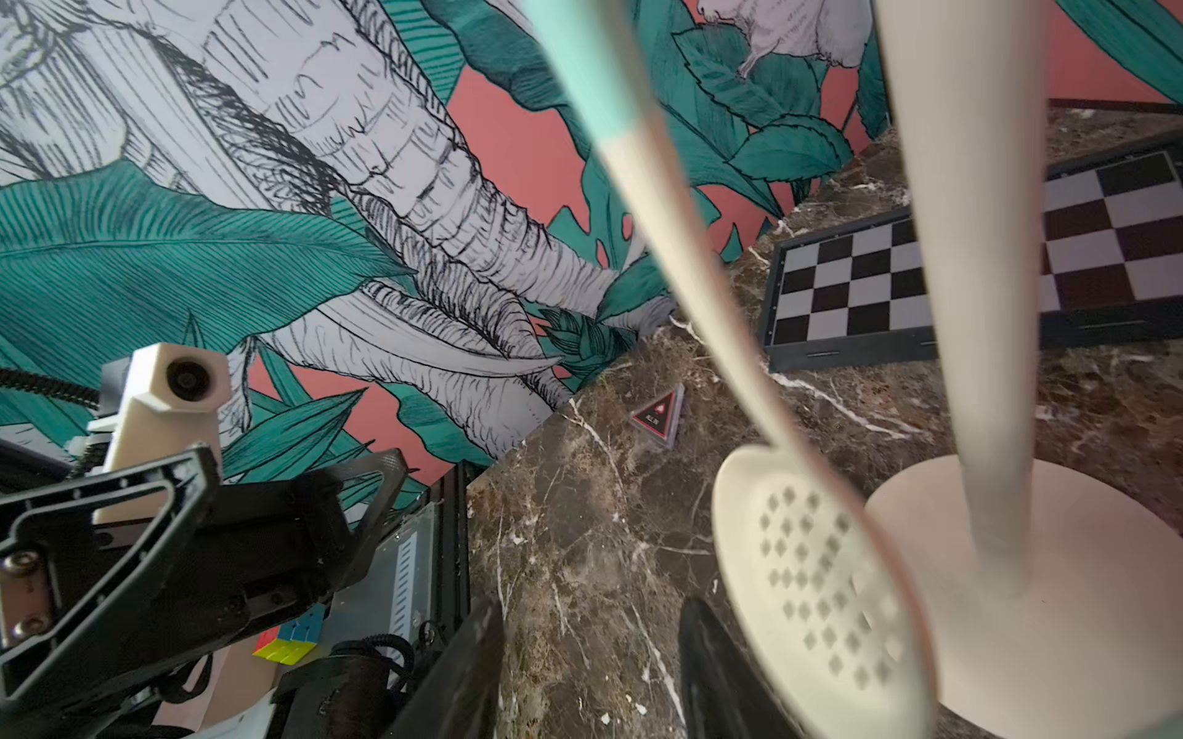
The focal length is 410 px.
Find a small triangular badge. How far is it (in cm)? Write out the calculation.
Pixel: (659, 417)
Edges: (650, 432), (683, 387)
Size in pixels = √((683 - 650)² + (432 - 387)²) = 56 px
Physical size ≈ 5.6 cm
Distance = focal length × physical size / size in pixels = 410 × 5.6 / 56 = 41.0 cm
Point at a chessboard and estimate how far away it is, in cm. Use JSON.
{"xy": [848, 311], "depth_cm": 32.7}
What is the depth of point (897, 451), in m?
0.287
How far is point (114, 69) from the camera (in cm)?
32.1
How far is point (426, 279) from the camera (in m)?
0.466
